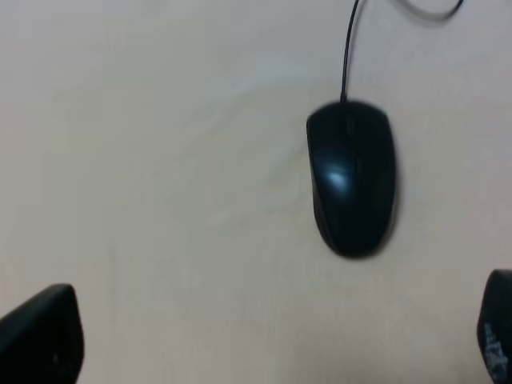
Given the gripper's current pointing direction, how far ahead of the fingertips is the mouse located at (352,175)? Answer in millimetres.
200 mm

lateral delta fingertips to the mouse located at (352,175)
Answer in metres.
Right by 0.059 m

